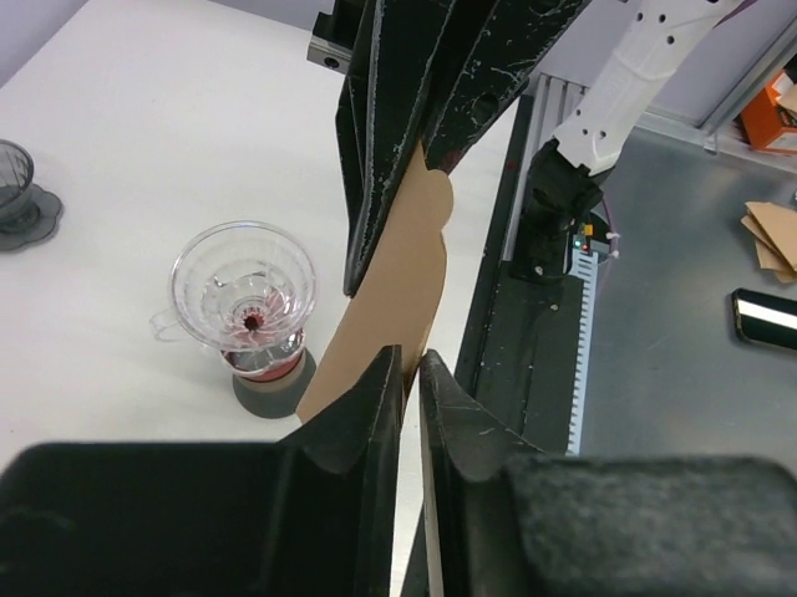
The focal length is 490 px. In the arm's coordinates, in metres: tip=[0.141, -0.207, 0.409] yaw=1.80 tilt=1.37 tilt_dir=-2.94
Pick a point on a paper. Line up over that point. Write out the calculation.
Paper: at (391, 310)
Where the gripper would land: (407, 361)
Offset right in the image ~ -0.005 m
Offset up in the image ~ 0.018 m
Image right, in the arm's axes = (cos(yaw), sin(yaw)) = (cos(1.80), sin(1.80)) = (-0.227, 0.974)
Image up, in the arm's axes = (-sin(yaw), cos(yaw)) = (-0.974, -0.227)
Move = offset right * image right + offset up * image up = -0.005 * (-0.227, 0.974) + 0.018 * (-0.974, -0.227) = (-0.016, -0.009) m
Goal = tip + move = (0.141, -0.207) + (-0.016, -0.009) = (0.125, -0.216) m
Distance to move = sqrt((-0.016)**2 + (-0.009)**2) = 0.018 m
Lined up before moving (within 0.02 m)? 0.018 < 0.02, so yes
